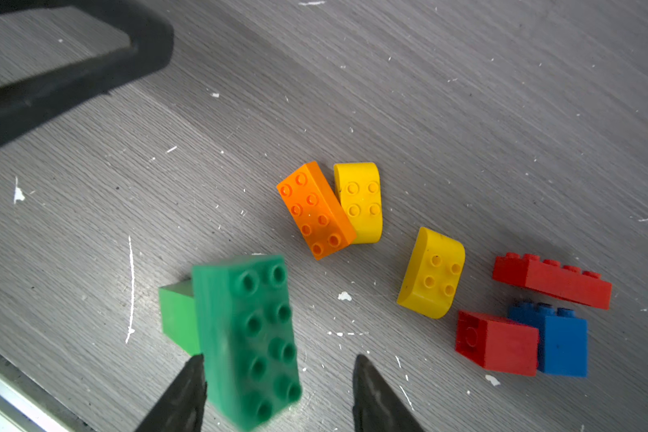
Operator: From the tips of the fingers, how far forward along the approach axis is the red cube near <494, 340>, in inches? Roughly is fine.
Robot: Approx. 3 inches
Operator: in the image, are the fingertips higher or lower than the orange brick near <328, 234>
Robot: Lower
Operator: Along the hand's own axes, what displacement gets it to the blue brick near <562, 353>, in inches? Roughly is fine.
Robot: Right 8 inches / down 3 inches / forward 3 inches
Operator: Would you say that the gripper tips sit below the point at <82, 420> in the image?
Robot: No
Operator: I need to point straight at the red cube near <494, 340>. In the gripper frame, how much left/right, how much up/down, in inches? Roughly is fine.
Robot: Right 6 inches / down 3 inches
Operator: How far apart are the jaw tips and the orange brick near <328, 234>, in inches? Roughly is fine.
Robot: Approx. 5 inches
